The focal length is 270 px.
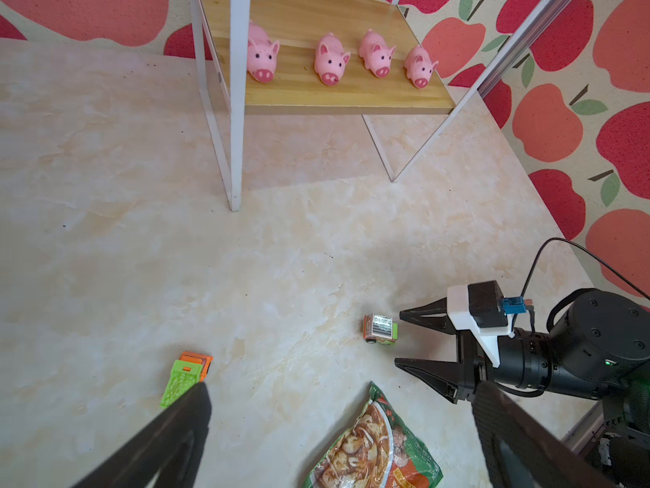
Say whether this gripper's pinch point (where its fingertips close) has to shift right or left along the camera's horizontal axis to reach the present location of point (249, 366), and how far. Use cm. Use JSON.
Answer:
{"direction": "left", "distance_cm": 8.9}

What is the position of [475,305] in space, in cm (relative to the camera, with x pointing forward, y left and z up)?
(23.7, -13.6, -5.1)

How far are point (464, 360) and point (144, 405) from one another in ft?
1.052

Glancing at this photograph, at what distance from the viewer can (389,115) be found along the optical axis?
22.25 inches

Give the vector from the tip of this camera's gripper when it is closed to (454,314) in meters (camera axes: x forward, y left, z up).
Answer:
(0.150, -0.114, -0.012)

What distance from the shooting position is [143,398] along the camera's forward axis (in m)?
0.278

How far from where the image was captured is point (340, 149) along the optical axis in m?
0.484

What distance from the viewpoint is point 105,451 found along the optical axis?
0.257 meters

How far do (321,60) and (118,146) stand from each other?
0.916ft

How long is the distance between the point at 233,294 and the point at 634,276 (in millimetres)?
818

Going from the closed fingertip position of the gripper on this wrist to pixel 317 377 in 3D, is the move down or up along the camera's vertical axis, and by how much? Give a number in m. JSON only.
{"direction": "down", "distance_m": 0.099}

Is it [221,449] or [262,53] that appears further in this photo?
[221,449]

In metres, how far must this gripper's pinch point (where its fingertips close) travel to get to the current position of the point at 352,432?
0.261

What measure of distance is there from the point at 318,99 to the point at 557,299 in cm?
58.1

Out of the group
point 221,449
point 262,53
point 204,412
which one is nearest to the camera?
point 204,412

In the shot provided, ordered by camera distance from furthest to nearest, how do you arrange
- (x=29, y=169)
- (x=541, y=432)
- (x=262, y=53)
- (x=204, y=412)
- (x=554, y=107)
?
(x=554, y=107) > (x=29, y=169) > (x=262, y=53) > (x=204, y=412) > (x=541, y=432)

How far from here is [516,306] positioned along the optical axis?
0.232 metres

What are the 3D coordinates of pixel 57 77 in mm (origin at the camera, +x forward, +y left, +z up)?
(373, 343, 201)

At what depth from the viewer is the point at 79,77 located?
1.255ft

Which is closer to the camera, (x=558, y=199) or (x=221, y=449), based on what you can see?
(x=221, y=449)

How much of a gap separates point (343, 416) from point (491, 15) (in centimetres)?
80.9

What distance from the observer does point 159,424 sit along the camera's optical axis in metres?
0.077

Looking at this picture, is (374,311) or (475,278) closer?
(374,311)

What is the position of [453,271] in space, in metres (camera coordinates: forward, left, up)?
(0.459, -0.223, -0.043)

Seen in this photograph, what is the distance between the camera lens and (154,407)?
0.277 meters

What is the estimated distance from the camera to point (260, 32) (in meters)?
0.246

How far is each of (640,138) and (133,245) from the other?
0.900 metres
